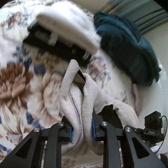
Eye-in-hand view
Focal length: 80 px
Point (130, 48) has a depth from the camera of 459mm.
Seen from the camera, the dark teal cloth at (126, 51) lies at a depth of 485mm.
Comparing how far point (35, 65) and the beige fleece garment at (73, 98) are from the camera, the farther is point (35, 65).
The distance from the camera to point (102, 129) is 70mm.
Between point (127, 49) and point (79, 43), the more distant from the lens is point (127, 49).
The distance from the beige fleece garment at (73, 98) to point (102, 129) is 51mm.
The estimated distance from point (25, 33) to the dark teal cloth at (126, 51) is 615mm.
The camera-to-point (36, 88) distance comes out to 208mm.
